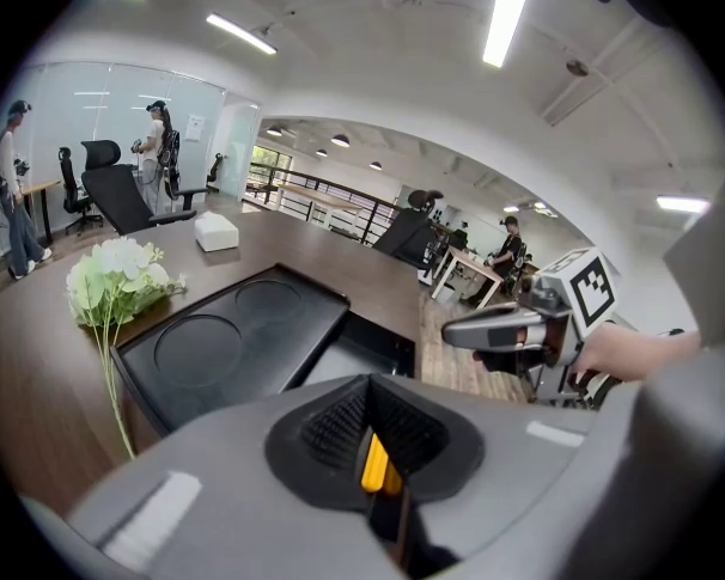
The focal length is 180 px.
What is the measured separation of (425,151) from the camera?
353.1 centimetres

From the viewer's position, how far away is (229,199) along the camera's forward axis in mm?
3303

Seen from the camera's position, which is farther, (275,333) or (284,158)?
(284,158)

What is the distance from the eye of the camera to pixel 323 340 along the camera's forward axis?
19.4 centimetres

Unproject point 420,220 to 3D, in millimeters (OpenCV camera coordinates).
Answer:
(351, -421, 1022)

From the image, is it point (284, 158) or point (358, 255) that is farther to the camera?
point (284, 158)

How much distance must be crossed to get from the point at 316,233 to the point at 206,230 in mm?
454

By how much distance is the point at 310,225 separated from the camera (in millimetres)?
824

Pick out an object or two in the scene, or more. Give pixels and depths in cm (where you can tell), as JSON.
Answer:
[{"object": "container", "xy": [233, 343], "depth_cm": 14.2}, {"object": "flowers", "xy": [115, 278]}, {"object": "screwdriver", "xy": [376, 462]}, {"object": "white box", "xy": [215, 231], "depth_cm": 34.7}]

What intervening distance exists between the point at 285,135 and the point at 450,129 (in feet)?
14.319

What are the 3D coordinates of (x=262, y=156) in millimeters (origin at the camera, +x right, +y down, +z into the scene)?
(-2543, -3407, 3596)

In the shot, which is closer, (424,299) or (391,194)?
(424,299)

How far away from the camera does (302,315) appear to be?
211 millimetres

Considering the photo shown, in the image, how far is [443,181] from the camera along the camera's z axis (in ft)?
12.756

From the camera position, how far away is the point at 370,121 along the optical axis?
209.5 centimetres

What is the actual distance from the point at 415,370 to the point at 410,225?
1.033 metres

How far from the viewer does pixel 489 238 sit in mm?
4138

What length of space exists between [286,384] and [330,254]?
0.506 meters
